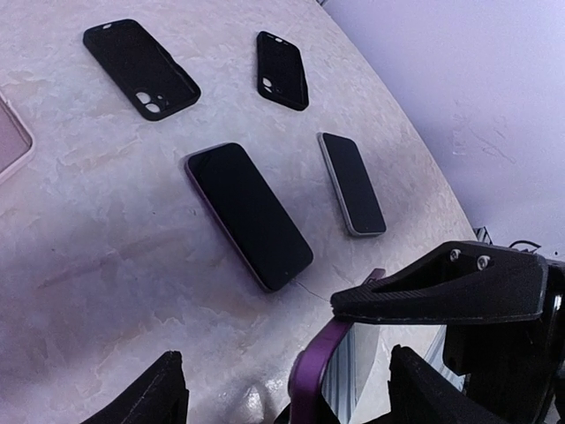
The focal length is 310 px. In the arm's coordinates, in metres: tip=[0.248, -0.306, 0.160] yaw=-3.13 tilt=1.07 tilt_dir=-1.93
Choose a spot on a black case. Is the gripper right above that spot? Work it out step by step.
Black case: at (141, 69)
Spot straight below the gripper: (287, 366)
Gap right in the image: about -0.087 m
Gap up in the image: about 0.271 m
Image right, in the arm's axes = (cos(yaw), sin(yaw)) = (cos(-3.13), sin(-3.13)) = (-1.000, -0.012)
Image up, in the arm's axes = (-sin(yaw), cos(yaw)) = (0.012, -1.000)
Move = gap right * image right + gap up * image up = -0.087 * (-1.000, -0.012) + 0.271 * (0.012, -1.000) = (0.090, -0.270) m
Goal = tip + move = (0.248, -0.306) + (0.090, -0.270) = (0.338, -0.576) m
Length of the move = sqrt(0.090^2 + (-0.270)^2) = 0.285 m
Lined up (within 0.02 m)? 0.285 >= 0.02, so no
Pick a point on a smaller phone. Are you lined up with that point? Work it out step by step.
Smaller phone: at (351, 183)
Spot straight below the gripper: (287, 366)
Gap right in the image: about 0.197 m
Gap up in the image: about 0.221 m
Image right, in the arm's axes = (cos(yaw), sin(yaw)) = (cos(-3.13), sin(-3.13)) = (-1.000, -0.012)
Image up, in the arm's axes = (-sin(yaw), cos(yaw)) = (0.012, -1.000)
Move = gap right * image right + gap up * image up = 0.197 * (-1.000, -0.012) + 0.221 * (0.012, -1.000) = (-0.194, -0.223) m
Goal = tip + move = (0.248, -0.306) + (-0.194, -0.223) = (0.054, -0.529) m
Length of the move = sqrt((-0.194)^2 + (-0.223)^2) = 0.296 m
Lined up (within 0.02 m)? 0.296 >= 0.02, so no
